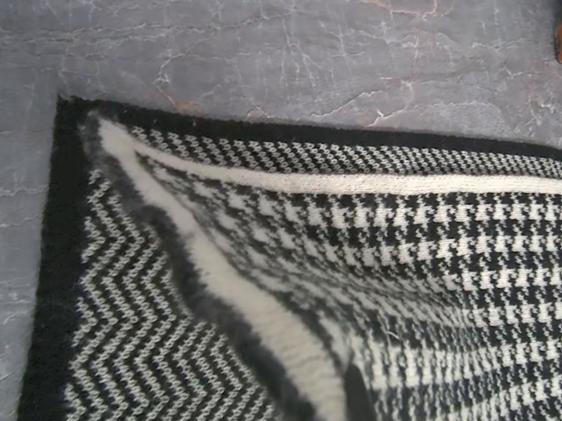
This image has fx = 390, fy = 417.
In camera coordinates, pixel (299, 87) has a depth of 0.286 m.
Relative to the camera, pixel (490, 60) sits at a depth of 0.338 m.
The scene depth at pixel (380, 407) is 0.278 m.
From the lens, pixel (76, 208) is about 0.247 m away.
